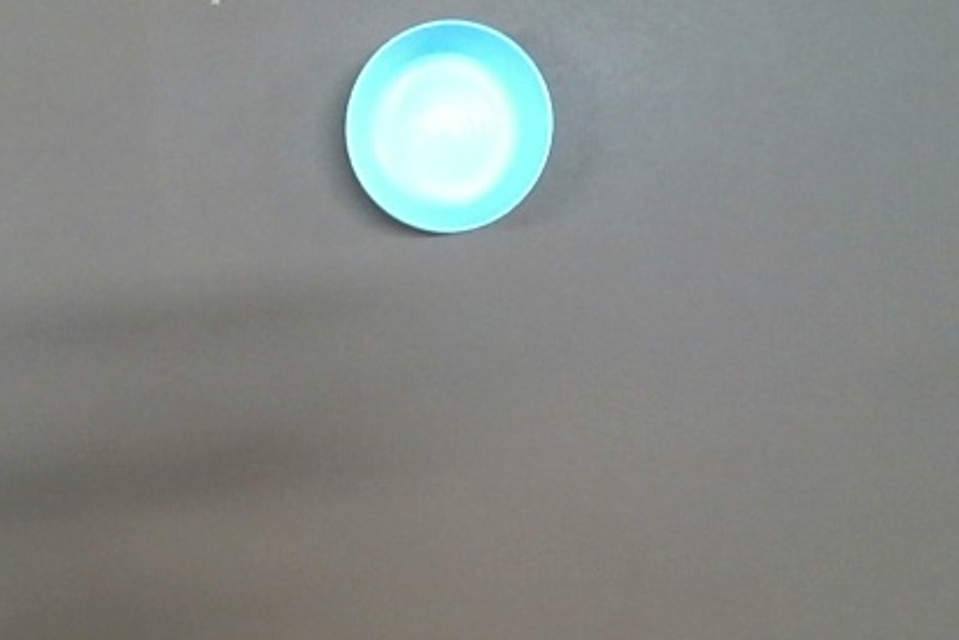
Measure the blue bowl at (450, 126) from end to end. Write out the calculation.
Actual span ≈ 12.5 cm
Edges: (434, 21), (463, 231)
Span in the image = √((463 − 434)² + (231 − 21)²) = 212 px
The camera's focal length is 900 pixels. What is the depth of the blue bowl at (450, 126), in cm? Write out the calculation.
Distance from the camera = focal length × actual span / span in the image = 900 × 12.5 / 212 = 53.1 cm
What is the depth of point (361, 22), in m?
0.552
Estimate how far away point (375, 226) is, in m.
0.577
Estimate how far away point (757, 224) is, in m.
0.571
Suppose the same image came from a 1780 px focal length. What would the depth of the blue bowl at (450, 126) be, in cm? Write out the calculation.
Distance from the camera = focal length × actual span / span in the image = 1780 × 12.5 / 212 = 105.0 cm
